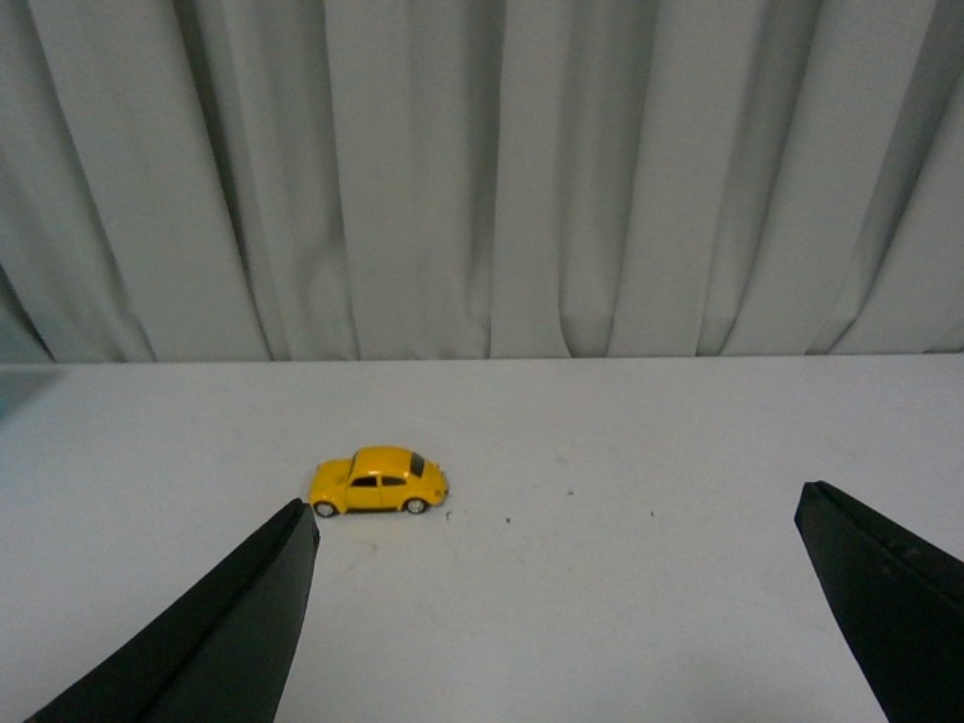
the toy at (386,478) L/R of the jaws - Left.
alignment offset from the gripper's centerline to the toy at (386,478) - Left: 0.078m, down: 0.214m.
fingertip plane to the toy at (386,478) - 0.257m.
